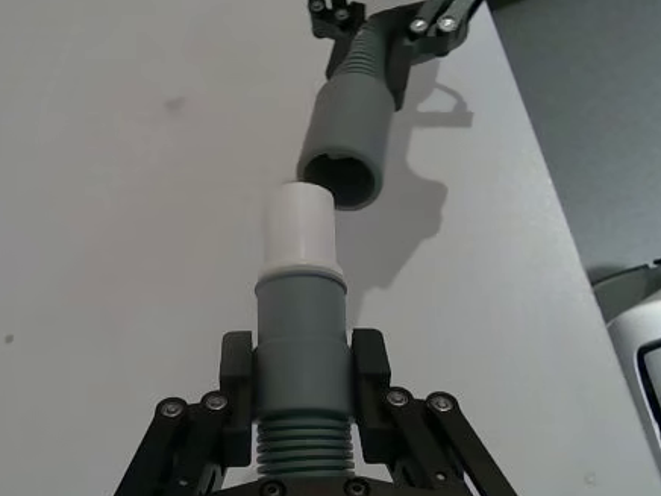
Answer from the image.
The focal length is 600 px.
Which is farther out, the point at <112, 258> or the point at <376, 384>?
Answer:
point at <112, 258>
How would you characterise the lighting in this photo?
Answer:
The lighting is rather dim, with soft shadows visible on the pale surface.
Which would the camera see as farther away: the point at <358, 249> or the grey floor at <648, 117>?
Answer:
grey floor at <648, 117>
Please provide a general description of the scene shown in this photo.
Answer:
Two black grippers hold grey tubular parts above a pale, flat surface. The nearer part ends in a white cylindrical section, which points towards the open end of the other part. A darker grey area and part of a white and dark object are visible beyond the right edge of the surface.
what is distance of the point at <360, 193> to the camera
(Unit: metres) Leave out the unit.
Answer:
0.200
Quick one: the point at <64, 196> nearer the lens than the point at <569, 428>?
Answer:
No
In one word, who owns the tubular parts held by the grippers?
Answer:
Unknown
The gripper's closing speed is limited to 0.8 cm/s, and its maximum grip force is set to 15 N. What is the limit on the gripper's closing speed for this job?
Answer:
The gripper's closing speed is limited to 0.8 cm/s.
